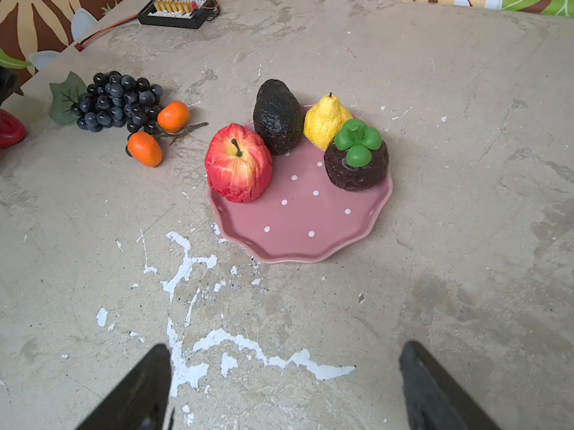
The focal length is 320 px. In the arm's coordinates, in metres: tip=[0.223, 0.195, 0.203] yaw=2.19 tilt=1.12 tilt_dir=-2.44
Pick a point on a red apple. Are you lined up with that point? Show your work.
Red apple: pixel (238, 157)
Spot straight below the gripper: (324, 406)
Error right in the picture ≈ -0.060 m
Error up in the picture ≈ 0.181 m
Picture right, in the arm's axes = (cos(yaw), sin(yaw)) = (cos(2.19), sin(2.19)) = (-0.580, 0.814)
Picture up, in the arm's axes = (-sin(yaw), cos(yaw)) = (-0.814, -0.580)
Move = error right × picture right + error up × picture up = -0.060 × (-0.580, 0.814) + 0.181 × (-0.814, -0.580) = (-0.113, -0.154) m
Target = tip + move = (0.223, 0.195) + (-0.113, -0.154) = (0.110, 0.041) m
Length of the move = √((-0.113)² + (-0.154)²) = 0.191 m
Lined up (within 0.02 m)? 0.191 ≥ 0.02, so no
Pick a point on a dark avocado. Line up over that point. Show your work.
Dark avocado: pixel (279, 115)
Spot straight below the gripper: (324, 406)
Error right in the picture ≈ -0.021 m
Error up in the picture ≈ 0.239 m
Picture right, in the arm's axes = (cos(yaw), sin(yaw)) = (cos(2.19), sin(2.19)) = (-0.580, 0.814)
Picture up, in the arm's axes = (-sin(yaw), cos(yaw)) = (-0.814, -0.580)
Move = error right × picture right + error up × picture up = -0.021 × (-0.580, 0.814) + 0.239 × (-0.814, -0.580) = (-0.182, -0.156) m
Target = tip + move = (0.223, 0.195) + (-0.182, -0.156) = (0.041, 0.039) m
Length of the move = √((-0.182)² + (-0.156)²) = 0.240 m
Lined up to begin with (within 0.02 m)? 0.240 ≥ 0.02, so no
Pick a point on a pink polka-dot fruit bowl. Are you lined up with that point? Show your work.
Pink polka-dot fruit bowl: pixel (307, 218)
Spot straight below the gripper: (324, 406)
Error right in the picture ≈ -0.003 m
Error up in the picture ≈ 0.149 m
Picture right, in the arm's axes = (cos(yaw), sin(yaw)) = (cos(2.19), sin(2.19)) = (-0.580, 0.814)
Picture up, in the arm's axes = (-sin(yaw), cos(yaw)) = (-0.814, -0.580)
Move = error right × picture right + error up × picture up = -0.003 × (-0.580, 0.814) + 0.149 × (-0.814, -0.580) = (-0.120, -0.089) m
Target = tip + move = (0.223, 0.195) + (-0.120, -0.089) = (0.103, 0.106) m
Length of the move = √((-0.120)² + (-0.089)²) = 0.149 m
Lined up (within 0.02 m)? 0.149 ≥ 0.02, so no
